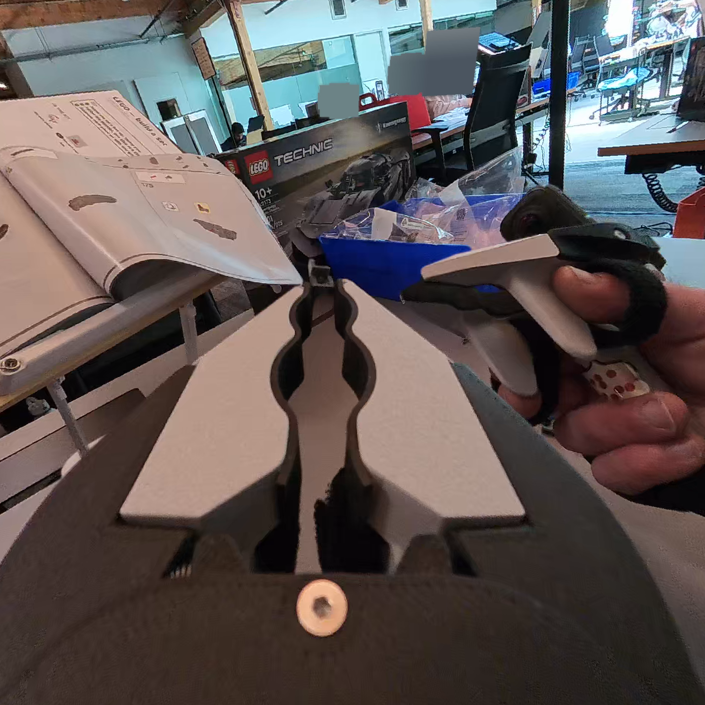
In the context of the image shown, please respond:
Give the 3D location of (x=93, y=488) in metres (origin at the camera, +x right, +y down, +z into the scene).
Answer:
(-0.044, 0.022, 0.066)

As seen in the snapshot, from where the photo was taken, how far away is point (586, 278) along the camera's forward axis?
0.18 m

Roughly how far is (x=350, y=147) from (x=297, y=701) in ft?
2.42

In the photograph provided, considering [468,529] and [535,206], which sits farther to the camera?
[535,206]

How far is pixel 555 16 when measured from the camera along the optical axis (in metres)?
1.25

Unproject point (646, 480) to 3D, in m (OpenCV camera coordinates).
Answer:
(0.125, 0.054, 0.189)

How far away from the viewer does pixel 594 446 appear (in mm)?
204

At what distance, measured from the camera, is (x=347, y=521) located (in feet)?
1.01

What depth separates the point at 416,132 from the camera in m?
2.46

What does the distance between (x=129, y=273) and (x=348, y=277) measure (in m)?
0.40

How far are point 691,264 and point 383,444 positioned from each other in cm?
64.1

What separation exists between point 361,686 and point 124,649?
0.03 meters

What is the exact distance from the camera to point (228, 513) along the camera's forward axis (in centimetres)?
6.5

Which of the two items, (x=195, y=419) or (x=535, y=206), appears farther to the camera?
(x=535, y=206)

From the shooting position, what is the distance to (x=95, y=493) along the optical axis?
6.5cm

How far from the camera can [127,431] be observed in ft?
0.25
